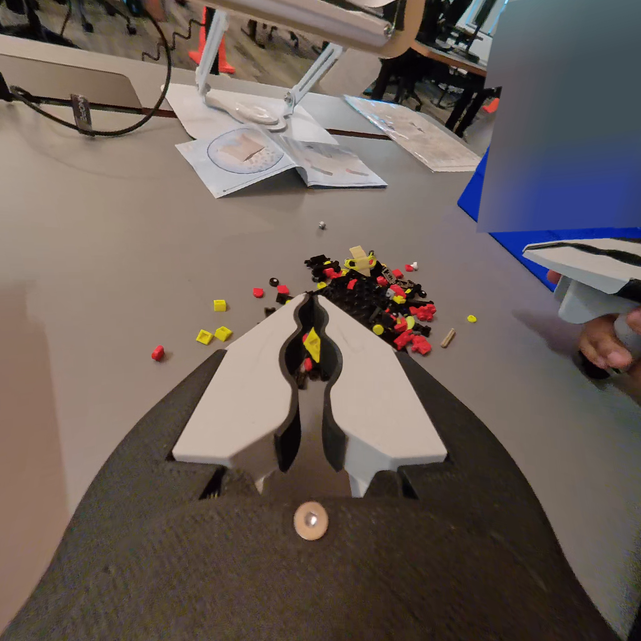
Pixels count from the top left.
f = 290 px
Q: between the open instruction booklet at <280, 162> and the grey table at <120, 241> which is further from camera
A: The open instruction booklet
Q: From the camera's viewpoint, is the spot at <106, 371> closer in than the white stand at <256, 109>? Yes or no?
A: Yes
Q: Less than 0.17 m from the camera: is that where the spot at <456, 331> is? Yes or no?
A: No
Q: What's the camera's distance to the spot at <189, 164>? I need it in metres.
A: About 0.308 m
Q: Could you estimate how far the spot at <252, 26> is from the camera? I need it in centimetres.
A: About 347.7 cm
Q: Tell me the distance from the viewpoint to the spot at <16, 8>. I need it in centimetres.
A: About 138.9 cm
